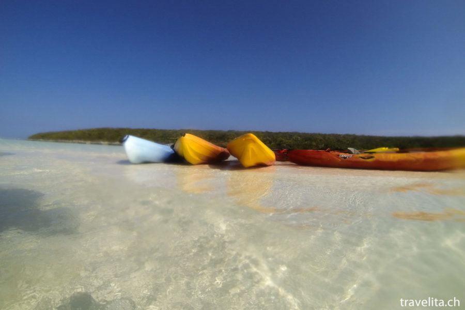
(1) Guess how far the beached boat at (x=199, y=150) is from the lens.
Solution: Its depth is about 4.15 m.
